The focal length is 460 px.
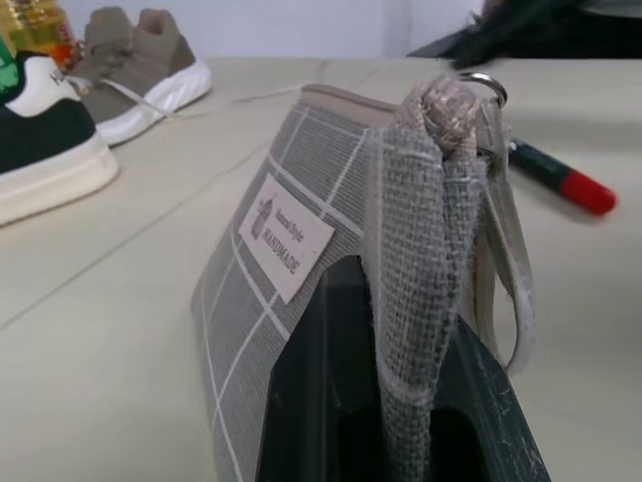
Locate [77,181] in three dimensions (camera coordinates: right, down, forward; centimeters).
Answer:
(-19.5, -4.8, 36.9)

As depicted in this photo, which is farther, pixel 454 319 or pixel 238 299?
pixel 238 299

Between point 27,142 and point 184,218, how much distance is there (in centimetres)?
13.7

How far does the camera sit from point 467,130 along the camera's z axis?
6.9cm

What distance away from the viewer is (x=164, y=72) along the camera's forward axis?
0.526m

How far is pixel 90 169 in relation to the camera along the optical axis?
1.230 feet

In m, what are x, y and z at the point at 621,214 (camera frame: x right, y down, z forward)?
(0.177, -0.016, 0.268)

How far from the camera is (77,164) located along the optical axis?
0.367m

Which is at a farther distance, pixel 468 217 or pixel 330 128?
pixel 330 128

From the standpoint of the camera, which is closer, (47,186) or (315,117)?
(315,117)

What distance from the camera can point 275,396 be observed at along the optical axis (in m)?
0.062

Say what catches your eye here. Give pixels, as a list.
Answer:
- pull cord (512, 276)

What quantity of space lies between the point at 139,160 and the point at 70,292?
0.656 feet

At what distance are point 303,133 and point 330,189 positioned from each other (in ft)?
0.128

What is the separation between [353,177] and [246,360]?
0.223 feet

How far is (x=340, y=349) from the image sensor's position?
0.210ft

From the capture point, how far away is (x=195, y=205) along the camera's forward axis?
34.0 centimetres

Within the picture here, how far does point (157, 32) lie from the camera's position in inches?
21.52
